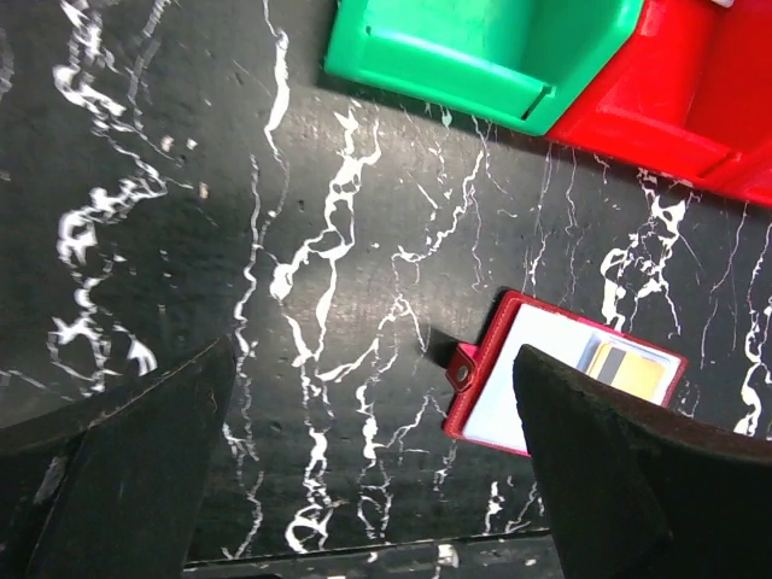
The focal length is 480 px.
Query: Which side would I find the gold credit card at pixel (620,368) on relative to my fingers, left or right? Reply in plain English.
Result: Aligning the TCP with the gold credit card at pixel (620,368) requires a shift to the right.
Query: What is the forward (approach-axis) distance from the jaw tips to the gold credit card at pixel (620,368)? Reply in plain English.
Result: For the fingertips to be even with the gold credit card at pixel (620,368), the arm must advance 9 cm.
